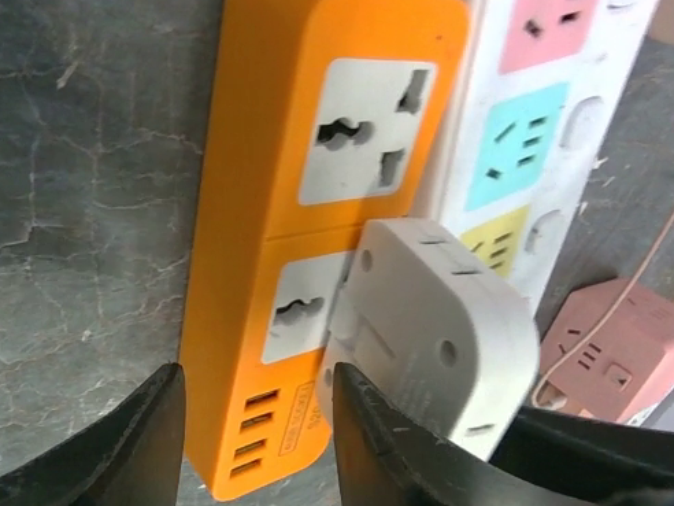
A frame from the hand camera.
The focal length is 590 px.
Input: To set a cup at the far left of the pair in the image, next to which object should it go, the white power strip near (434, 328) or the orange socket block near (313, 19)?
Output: the orange socket block
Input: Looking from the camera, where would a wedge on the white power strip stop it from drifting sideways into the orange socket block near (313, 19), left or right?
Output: left
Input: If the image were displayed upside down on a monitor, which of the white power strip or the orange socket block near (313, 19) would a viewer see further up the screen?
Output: the white power strip
